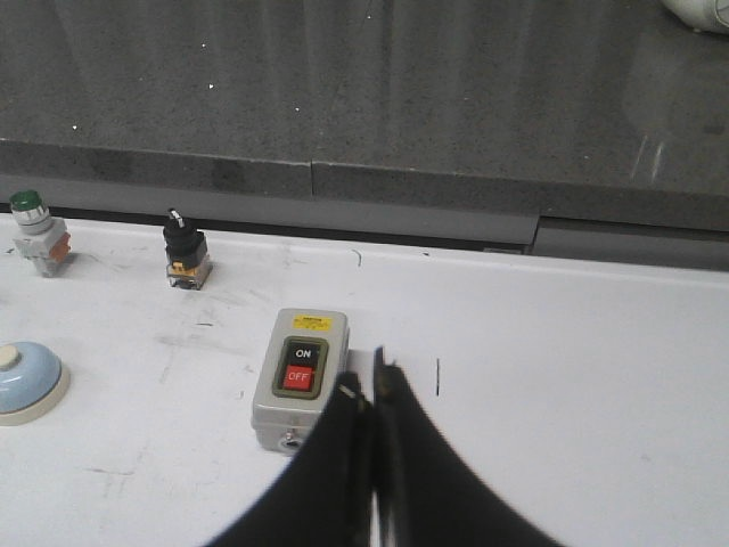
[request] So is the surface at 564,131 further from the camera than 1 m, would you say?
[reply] No.
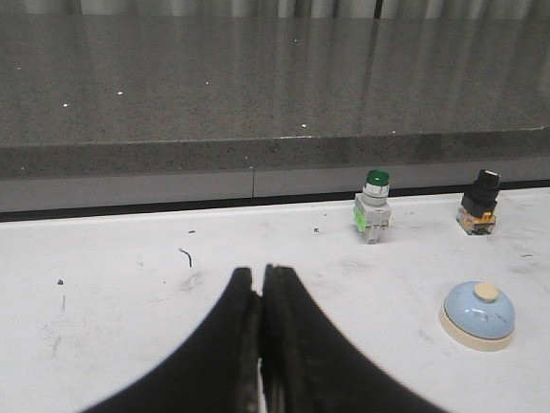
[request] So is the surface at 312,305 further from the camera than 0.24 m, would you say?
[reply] No.
